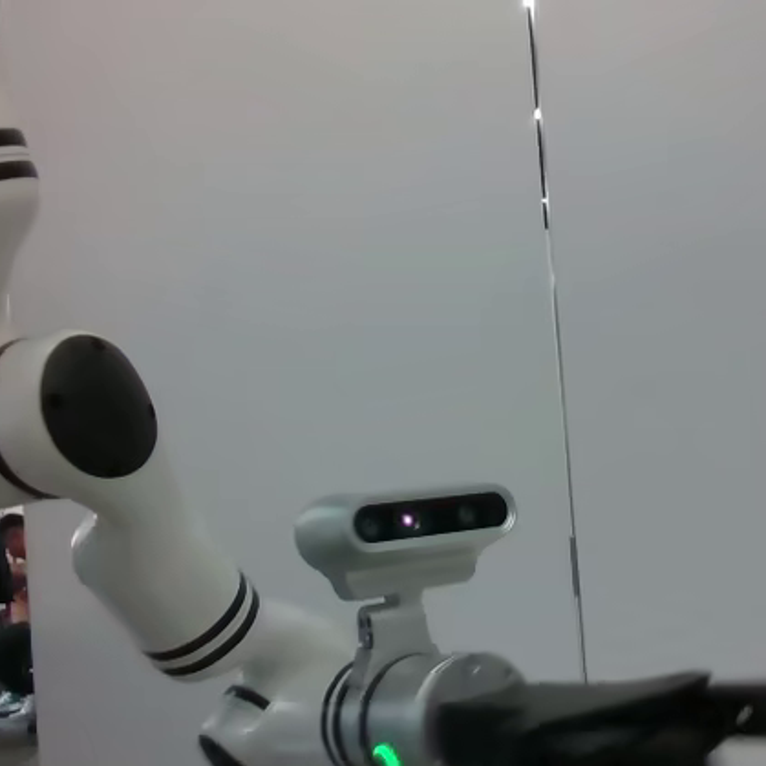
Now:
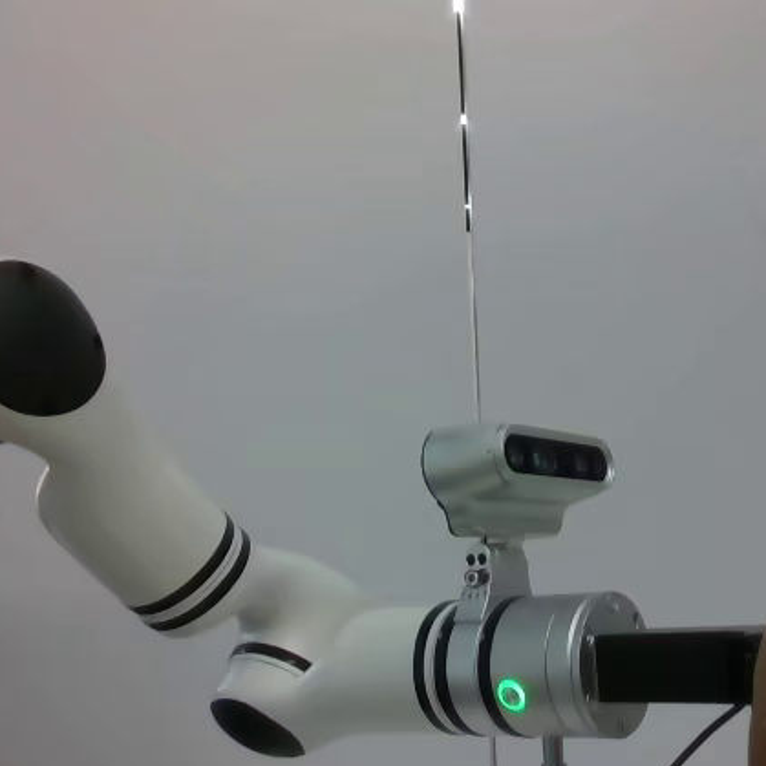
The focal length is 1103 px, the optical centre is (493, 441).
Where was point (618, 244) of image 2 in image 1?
[695, 246]
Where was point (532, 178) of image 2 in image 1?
[607, 185]
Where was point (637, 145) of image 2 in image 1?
[710, 147]
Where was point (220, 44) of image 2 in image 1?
[300, 71]
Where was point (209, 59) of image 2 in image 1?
[290, 85]
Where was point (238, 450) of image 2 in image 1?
[330, 463]
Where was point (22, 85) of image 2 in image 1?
[115, 119]
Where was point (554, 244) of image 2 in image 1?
[631, 249]
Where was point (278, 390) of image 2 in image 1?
[366, 403]
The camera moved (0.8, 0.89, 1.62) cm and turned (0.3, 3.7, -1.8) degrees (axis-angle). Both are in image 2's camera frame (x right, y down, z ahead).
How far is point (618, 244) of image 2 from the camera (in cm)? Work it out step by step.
Same point in image 1: (695, 246)
Lens distortion: small
Without the rotation = (695, 246) rotated by (-0.3, -3.7, 1.8) degrees = (628, 259)
Parallax in y = 259 - 244 = 15 px
Pixels from centre = 259 - 441 = -182 px
Depth = (focal length * move down - pixels from centre * move ahead) / parallax = (1103 * 0.89 - (-182) * 1.62) / 15 = (981.67 - (-294.84)) / 15 = 1276.51 / 15 = 85.1 cm
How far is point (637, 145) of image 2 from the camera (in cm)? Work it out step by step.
Same point in image 1: (710, 147)
Lens distortion: small
Without the rotation = (710, 147) rotated by (-0.3, -3.7, 1.8) degrees = (645, 162)
Parallax in y = 162 - 145 = 17 px
Pixels from centre = 162 - 441 = -279 px
Depth = (focal length * move down - pixels from centre * move ahead) / parallax = (1103 * 0.89 - (-279) * 1.62) / 17 = (981.67 - (-451.98)) / 17 = 1433.65 / 17 = 84.3 cm
